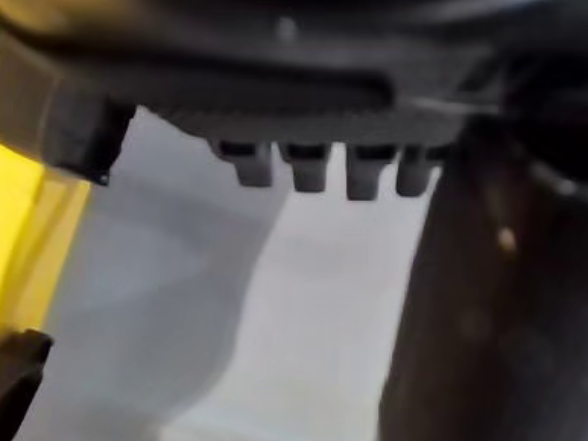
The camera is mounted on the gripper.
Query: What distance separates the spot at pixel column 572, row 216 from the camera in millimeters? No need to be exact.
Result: 44 mm.
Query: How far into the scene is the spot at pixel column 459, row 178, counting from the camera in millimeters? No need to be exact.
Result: 56 mm.
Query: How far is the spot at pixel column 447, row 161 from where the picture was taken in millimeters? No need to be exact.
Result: 61 mm.
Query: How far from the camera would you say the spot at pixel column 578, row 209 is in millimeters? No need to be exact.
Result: 44 mm.
